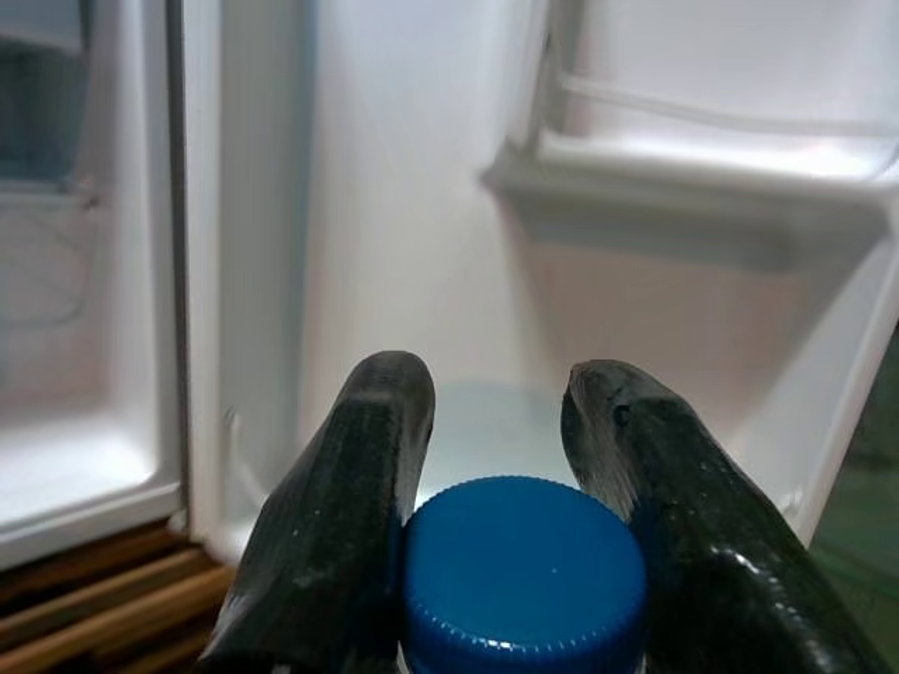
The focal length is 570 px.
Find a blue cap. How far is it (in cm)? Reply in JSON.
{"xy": [526, 579], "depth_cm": 6.0}
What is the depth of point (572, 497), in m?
0.070
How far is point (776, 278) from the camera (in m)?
0.282
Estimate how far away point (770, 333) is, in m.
0.288
